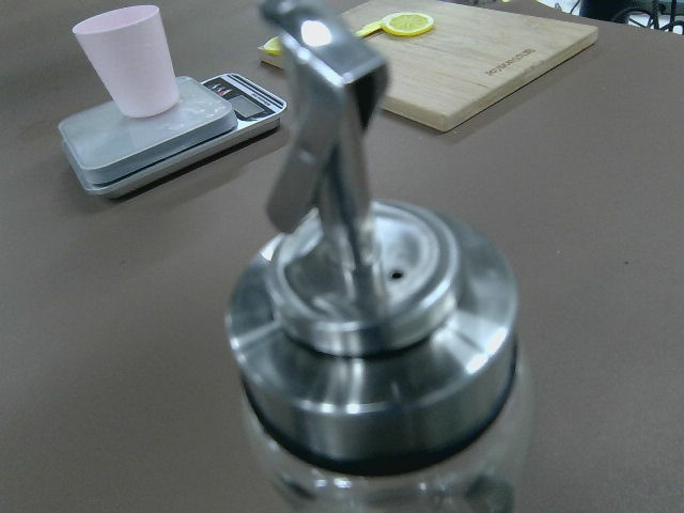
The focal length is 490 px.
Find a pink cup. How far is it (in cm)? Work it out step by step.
Pixel: (124, 45)
Edge pixels: (97, 71), (169, 53)
Span in pixels = √((169 - 97)² + (71 - 53)²) = 74 px
Real span ≈ 6.4 cm
Distance = focal length · real span / span in pixels = 490 · 6.4 / 74 = 42.4 cm
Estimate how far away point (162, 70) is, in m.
0.454
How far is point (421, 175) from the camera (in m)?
0.401
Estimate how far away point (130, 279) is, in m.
0.359
